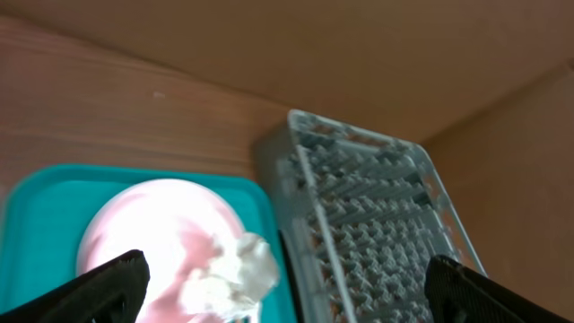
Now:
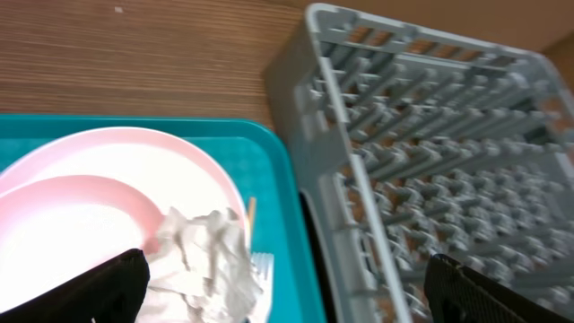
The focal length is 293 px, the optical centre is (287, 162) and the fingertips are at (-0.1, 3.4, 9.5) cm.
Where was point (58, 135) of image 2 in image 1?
[136, 182]
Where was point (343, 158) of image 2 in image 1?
[310, 208]
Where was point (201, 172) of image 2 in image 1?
[221, 213]
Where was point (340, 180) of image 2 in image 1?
[305, 222]
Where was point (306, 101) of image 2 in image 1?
[285, 170]
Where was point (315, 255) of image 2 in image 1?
[288, 272]
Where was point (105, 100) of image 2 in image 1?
[152, 159]
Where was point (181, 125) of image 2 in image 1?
[206, 179]
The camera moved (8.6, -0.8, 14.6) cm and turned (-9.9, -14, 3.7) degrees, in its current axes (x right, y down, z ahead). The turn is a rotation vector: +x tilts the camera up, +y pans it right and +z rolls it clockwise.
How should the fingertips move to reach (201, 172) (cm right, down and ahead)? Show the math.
In image 1: (221, 213)
Lens distortion: small
Without the rotation = (221, 213) rotated by (9.9, 14, -3.7) degrees = (296, 163)
Shift in x = 296 − 201 = 95 px
Pixels from centre = 296 − 287 = 9 px
Depth = (focal length × move right − pixels from centre × move ahead) ÷ shift = (293 × 8.6 − 9 × 14.6) ÷ 95 = (2519.8 − 131.4) ÷ 95 = 2388.4 ÷ 95 = 25.1 cm
Right of the camera = (x − centre x) × depth ÷ focal length = (201 − 287) × 25.1 ÷ 293 = -7.4 cm
Down from the camera = (y − centre y) × depth ÷ focal length = (172 − 162) × 25.1 ÷ 293 = 0.9 cm
Offset = (right, down, depth) − fingertips = (-7.4, 0.9, 25.1) − (-0.1, 3.4, 9.5) = (-7.3, -2.5, 15.6) cm
Would closing now pinch that exact spot? no
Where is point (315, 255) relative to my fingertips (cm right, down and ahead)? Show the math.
In image 1: (288, 272)
Lens distortion: small
Without the rotation = (288, 272) rotated by (9.9, 14, -3.7) degrees = (365, 217)
Shift in x = 365 − 315 = 50 px
Pixels from centre = 365 − 287 = 78 px
Depth = (focal length × move right − pixels from centre × move ahead) ÷ shift = (293 × 8.6 − 78 × 14.6) ÷ 50 = (2519.8 − 1138.8) ÷ 50 = 1381 ÷ 50 = 27.6 cm
Right of the camera = (x − centre x) × depth ÷ focal length = (315 − 287) × 27.6 ÷ 293 = 2.6 cm
Down from the camera = (y − centre y) × depth ÷ focal length = (255 − 162) × 27.6 ÷ 293 = 8.8 cm
Offset = (right, down, depth) − fingertips = (2.6, 8.8, 27.6) − (-0.1, 3.4, 9.5) = (2.7, 5.4, 18.1) cm
Would closing now pinch that exact spot? no
